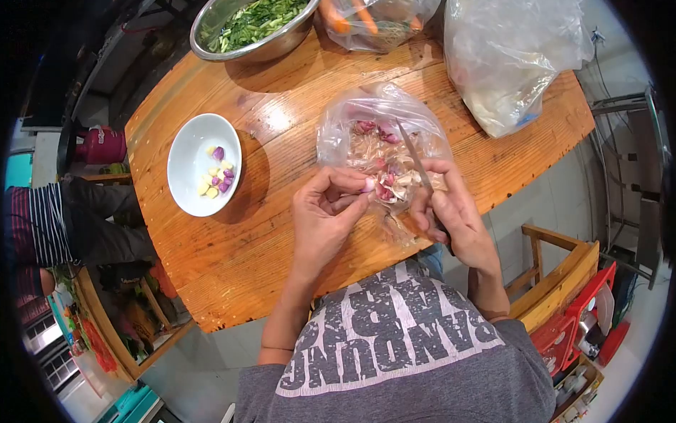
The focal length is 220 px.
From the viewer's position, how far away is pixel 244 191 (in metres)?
0.333

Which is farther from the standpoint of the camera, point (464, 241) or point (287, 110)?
point (287, 110)

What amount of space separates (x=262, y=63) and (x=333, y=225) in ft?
0.984

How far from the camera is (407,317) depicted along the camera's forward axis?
0.689 ft

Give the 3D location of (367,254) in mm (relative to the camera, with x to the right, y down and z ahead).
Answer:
(45, 66, 330)

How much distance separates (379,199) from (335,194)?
0.215 feet

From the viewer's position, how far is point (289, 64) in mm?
298

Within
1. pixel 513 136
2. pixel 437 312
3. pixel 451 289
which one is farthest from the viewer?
pixel 513 136

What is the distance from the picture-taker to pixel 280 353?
267mm

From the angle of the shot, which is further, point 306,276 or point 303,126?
point 303,126

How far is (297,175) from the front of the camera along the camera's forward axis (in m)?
0.323

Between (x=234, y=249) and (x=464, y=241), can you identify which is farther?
(x=234, y=249)

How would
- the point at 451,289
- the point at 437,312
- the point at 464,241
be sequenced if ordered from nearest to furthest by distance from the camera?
the point at 464,241, the point at 437,312, the point at 451,289

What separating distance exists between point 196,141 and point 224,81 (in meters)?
0.125

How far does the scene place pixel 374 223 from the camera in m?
0.323

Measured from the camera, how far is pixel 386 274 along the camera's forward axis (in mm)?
306

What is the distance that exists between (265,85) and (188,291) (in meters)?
0.434

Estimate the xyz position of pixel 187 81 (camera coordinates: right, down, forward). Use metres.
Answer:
(-0.319, -0.274, 0.322)

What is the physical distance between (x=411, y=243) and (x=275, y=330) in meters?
0.248

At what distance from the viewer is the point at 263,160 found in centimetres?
32.5

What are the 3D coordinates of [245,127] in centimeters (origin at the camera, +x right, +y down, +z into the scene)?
(-15.1, -13.7, 32.0)

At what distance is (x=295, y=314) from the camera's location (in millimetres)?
272

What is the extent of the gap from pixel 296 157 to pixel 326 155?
7.3cm
